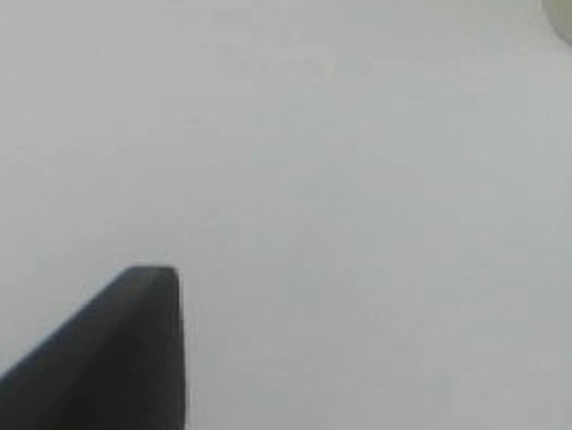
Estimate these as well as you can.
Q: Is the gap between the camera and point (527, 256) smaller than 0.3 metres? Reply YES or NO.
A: NO
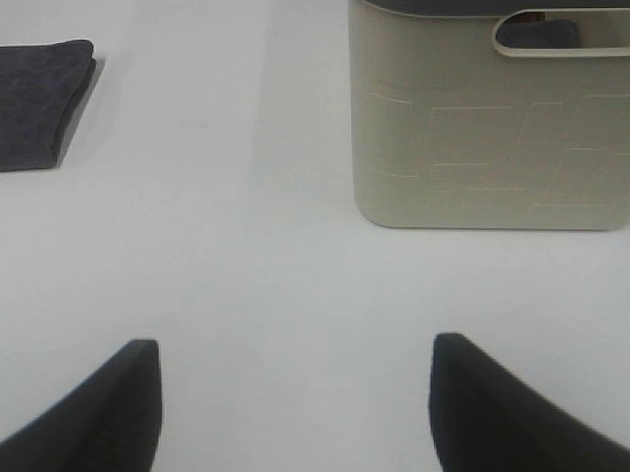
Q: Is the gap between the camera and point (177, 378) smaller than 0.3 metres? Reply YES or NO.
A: NO
